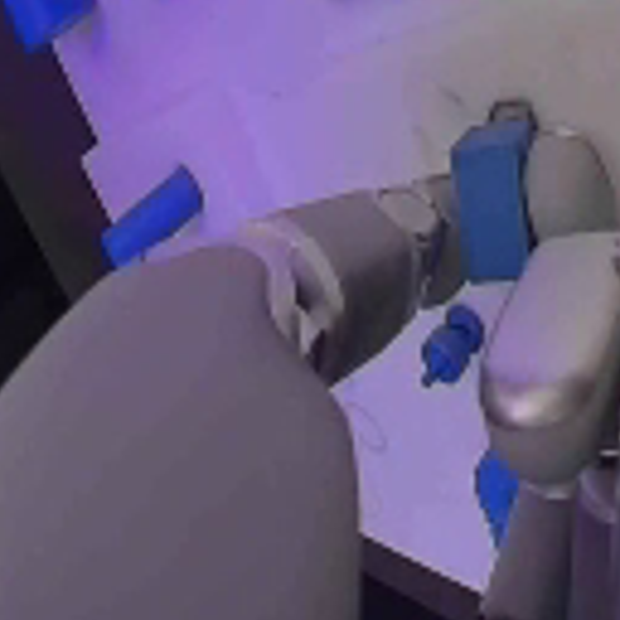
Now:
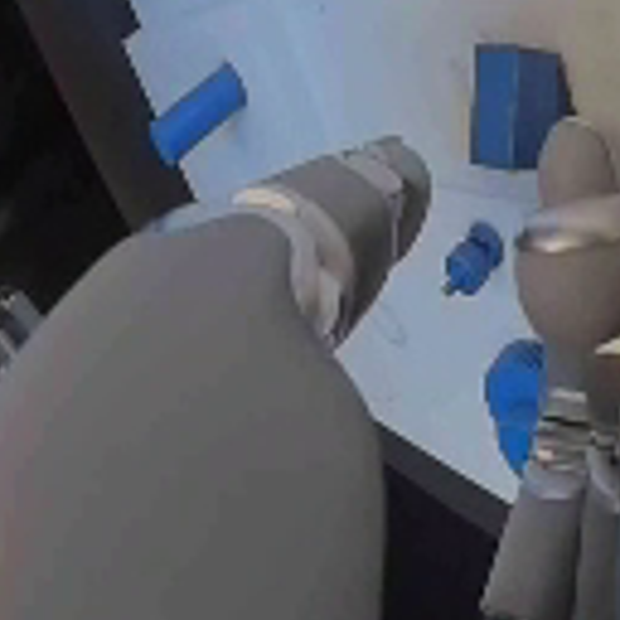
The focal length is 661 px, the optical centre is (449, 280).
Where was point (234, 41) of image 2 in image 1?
[188, 141]
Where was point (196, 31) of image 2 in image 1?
[150, 136]
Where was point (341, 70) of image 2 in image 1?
[298, 157]
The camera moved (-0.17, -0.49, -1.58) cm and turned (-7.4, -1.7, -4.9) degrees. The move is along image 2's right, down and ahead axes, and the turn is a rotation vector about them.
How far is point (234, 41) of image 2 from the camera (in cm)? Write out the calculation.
Same point in image 1: (188, 141)
Lens distortion: too large to triangulate
Estimated depth: about 24.2 cm
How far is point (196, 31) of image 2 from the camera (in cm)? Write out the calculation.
Same point in image 1: (150, 136)
Lens distortion: too large to triangulate
Estimated depth: about 26.1 cm
